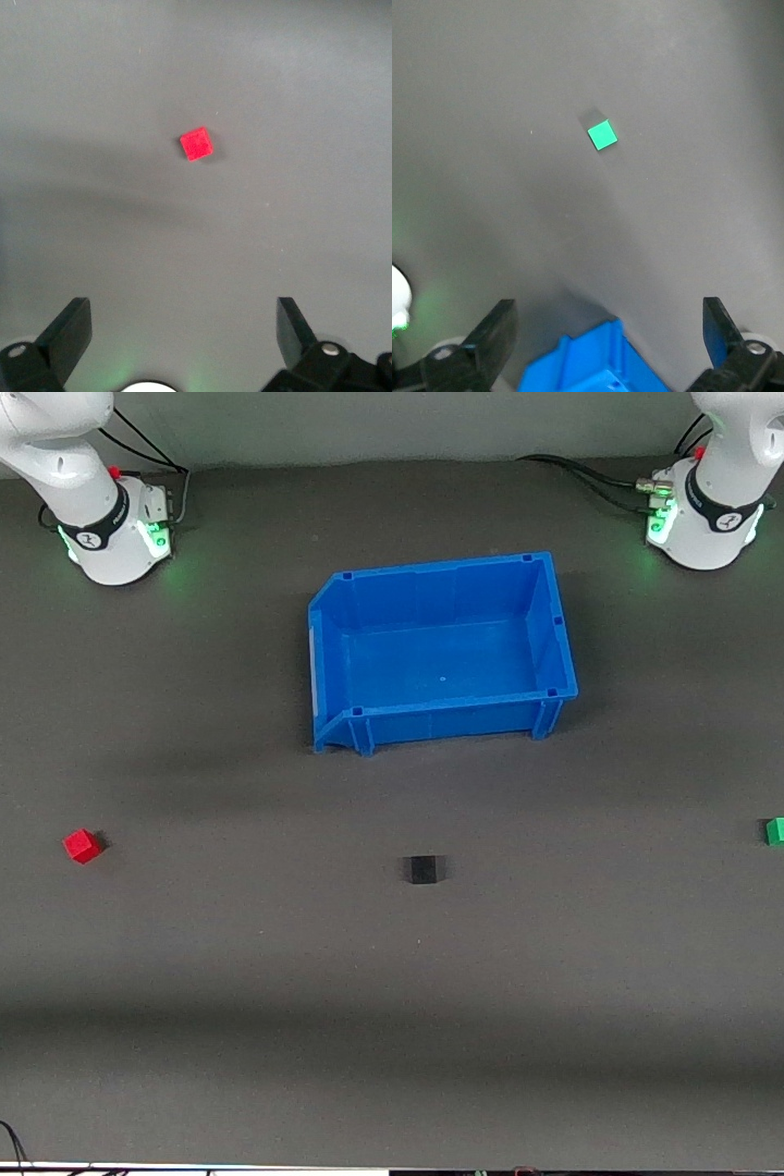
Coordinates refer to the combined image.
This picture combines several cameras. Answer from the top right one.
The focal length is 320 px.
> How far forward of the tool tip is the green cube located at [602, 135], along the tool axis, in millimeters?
352 mm
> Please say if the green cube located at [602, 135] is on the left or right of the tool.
left
